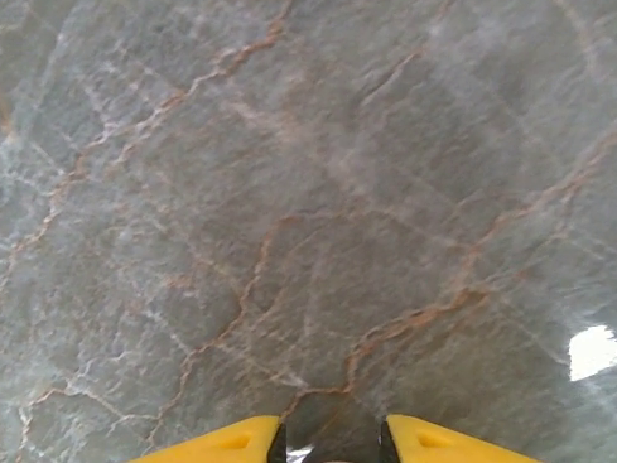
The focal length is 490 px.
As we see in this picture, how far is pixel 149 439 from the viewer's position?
0.10m

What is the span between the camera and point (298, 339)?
0.09 metres

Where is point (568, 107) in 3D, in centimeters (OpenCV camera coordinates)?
(3.9, -1.9, 7.3)

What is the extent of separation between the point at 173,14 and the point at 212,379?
2.61 inches

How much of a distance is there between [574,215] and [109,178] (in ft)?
0.27

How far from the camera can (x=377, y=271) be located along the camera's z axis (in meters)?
0.09

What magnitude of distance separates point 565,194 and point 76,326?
0.311ft

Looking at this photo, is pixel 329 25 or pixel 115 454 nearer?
pixel 329 25

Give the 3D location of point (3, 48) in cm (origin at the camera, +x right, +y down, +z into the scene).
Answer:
(-5.5, -3.3, 9.3)

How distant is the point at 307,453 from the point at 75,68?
8.4cm

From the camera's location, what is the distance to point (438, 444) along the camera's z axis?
7.6cm

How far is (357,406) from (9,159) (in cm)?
8.1

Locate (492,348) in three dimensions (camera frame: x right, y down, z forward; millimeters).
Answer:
(32, 20, 83)

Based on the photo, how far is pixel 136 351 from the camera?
9.9cm

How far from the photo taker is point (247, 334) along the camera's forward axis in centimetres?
9.3

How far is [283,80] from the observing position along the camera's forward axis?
0.270ft

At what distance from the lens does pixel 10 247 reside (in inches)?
3.98

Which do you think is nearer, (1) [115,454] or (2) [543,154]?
(2) [543,154]

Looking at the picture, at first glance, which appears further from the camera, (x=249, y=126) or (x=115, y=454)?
(x=115, y=454)

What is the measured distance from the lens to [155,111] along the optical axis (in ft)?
0.29
